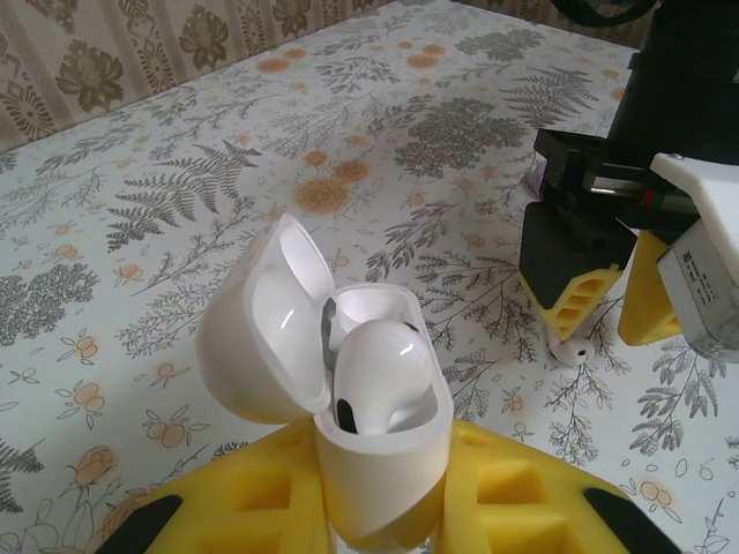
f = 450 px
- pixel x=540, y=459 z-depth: 2.7 inches.
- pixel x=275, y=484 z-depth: 2.7 inches.
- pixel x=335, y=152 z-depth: 16.2 inches.
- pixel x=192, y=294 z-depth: 11.8 inches.
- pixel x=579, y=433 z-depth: 9.2 inches.
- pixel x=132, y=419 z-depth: 9.5 inches.
